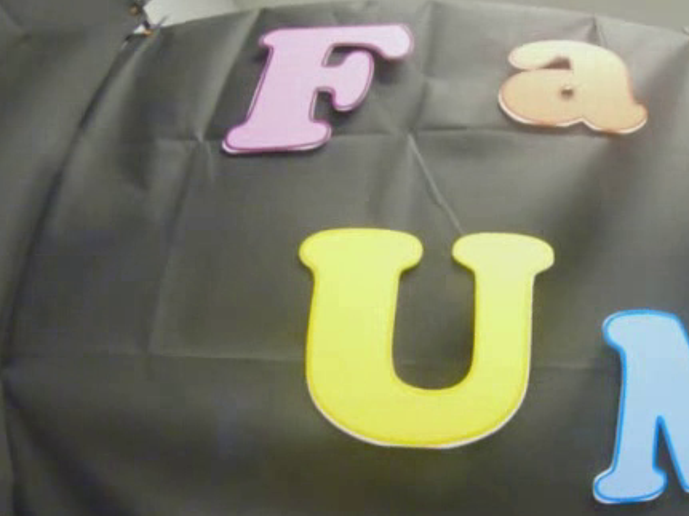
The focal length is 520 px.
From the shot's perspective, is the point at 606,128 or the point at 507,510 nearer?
the point at 507,510

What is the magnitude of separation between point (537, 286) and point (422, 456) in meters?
0.311

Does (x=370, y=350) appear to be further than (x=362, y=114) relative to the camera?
No

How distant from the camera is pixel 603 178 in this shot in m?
0.717

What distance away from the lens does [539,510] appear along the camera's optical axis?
1.852 feet

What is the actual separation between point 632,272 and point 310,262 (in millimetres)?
466

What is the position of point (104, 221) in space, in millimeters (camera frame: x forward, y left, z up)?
(847, 431, 99)

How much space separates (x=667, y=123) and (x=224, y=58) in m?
0.822

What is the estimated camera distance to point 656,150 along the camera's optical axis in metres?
0.721

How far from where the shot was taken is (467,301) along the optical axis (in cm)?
68.4

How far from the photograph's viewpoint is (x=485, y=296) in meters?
0.669

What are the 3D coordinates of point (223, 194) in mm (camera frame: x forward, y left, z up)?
(813, 199, 123)

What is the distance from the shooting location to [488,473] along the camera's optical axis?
23.46 inches

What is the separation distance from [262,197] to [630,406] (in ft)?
2.133

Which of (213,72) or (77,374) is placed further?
(213,72)

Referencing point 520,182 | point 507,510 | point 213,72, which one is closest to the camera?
point 507,510

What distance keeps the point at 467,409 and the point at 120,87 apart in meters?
1.000

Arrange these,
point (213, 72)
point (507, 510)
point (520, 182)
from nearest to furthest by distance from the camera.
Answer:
point (507, 510)
point (520, 182)
point (213, 72)

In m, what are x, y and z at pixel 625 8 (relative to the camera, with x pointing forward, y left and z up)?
(0.953, -0.570, 0.725)

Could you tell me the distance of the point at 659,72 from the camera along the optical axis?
777 millimetres

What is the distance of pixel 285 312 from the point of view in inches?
28.32

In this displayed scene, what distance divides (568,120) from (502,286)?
358 mm

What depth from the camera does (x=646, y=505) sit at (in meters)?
0.535
